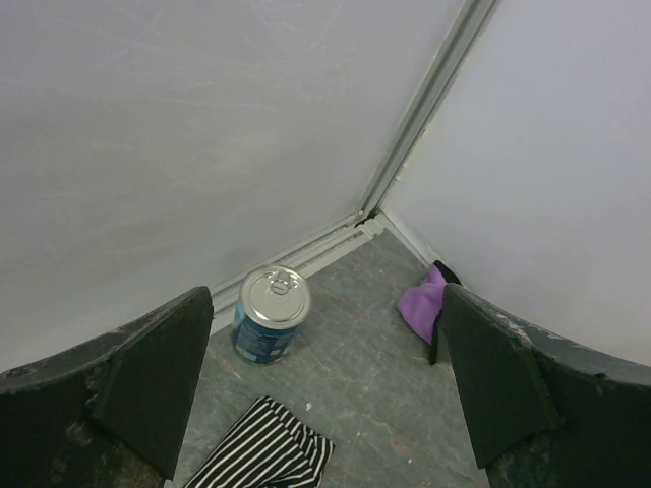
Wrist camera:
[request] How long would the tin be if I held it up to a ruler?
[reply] 0.125 m.
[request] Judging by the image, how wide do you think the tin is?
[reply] 0.072 m.
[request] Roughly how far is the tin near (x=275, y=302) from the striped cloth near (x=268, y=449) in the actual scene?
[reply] 0.157 m.
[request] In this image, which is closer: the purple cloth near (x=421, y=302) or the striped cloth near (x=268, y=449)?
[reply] The striped cloth.
